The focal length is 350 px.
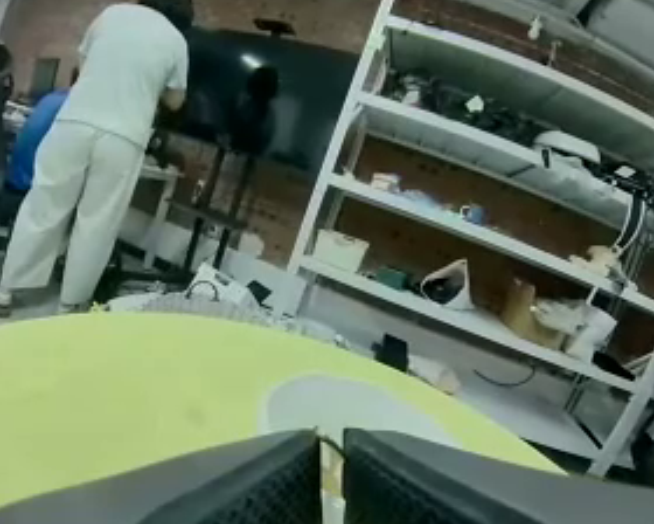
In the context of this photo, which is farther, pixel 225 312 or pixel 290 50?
pixel 290 50

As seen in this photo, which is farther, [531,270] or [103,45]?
[531,270]

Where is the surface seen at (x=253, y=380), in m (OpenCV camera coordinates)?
(-0.081, 0.129, 0.374)

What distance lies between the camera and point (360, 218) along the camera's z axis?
2.480m

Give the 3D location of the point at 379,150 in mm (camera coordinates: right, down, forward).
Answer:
(366, -778, 2400)

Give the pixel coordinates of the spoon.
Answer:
(328, 464)

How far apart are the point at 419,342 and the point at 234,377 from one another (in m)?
2.288

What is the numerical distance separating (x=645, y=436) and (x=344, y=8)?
3.284 m

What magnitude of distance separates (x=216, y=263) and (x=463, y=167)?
1825 mm

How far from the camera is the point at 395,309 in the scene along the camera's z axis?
248.8 cm

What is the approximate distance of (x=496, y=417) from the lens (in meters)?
1.863

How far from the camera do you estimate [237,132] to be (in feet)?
7.202

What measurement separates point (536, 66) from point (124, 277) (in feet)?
9.008

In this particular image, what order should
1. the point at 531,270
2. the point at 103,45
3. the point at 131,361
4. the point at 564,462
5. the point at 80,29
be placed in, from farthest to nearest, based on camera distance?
the point at 80,29 > the point at 531,270 > the point at 564,462 > the point at 103,45 > the point at 131,361

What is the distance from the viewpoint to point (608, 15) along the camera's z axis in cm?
172.0

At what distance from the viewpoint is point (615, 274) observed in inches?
68.13

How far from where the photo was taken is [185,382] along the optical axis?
328mm

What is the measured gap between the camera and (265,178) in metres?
2.579

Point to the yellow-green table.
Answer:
(8,394)
